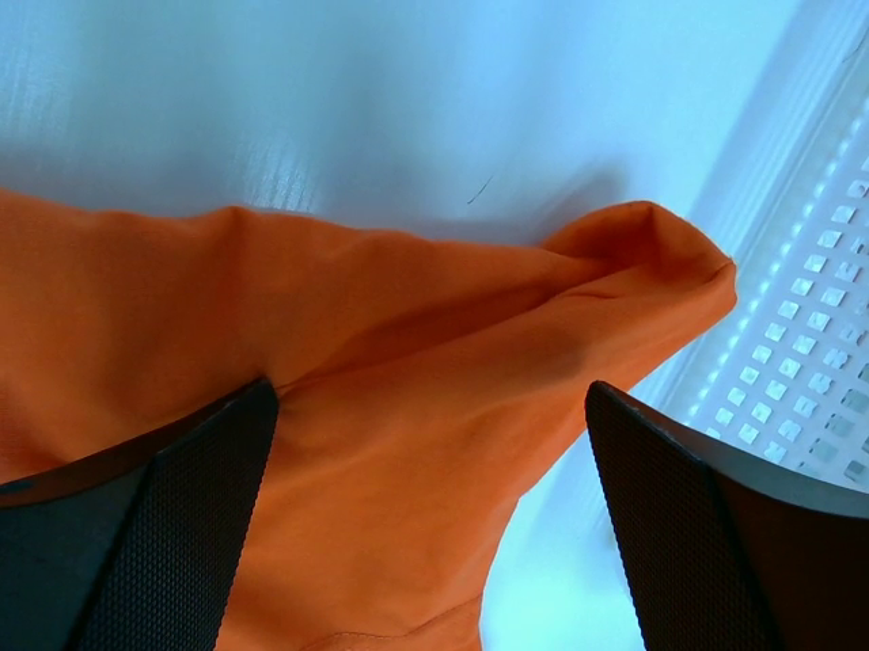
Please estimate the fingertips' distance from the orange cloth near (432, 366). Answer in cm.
0.7 centimetres.
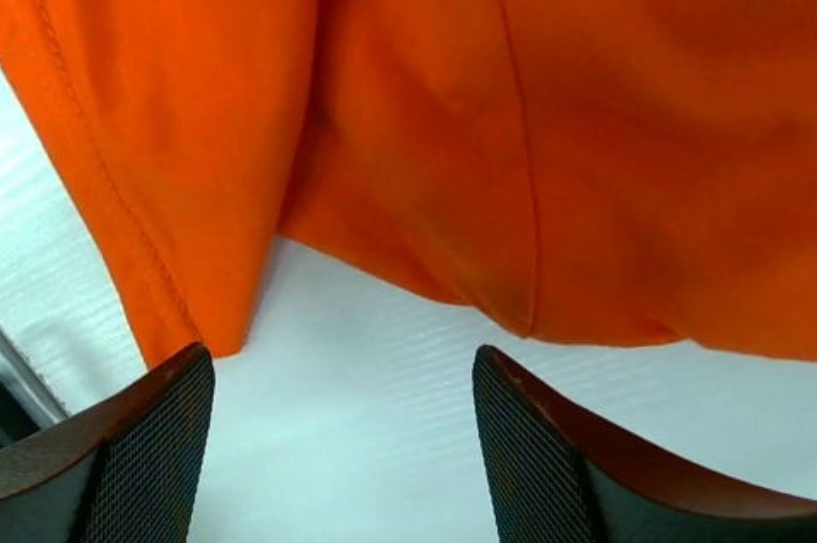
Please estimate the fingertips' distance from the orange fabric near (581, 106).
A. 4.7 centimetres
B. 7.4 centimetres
B
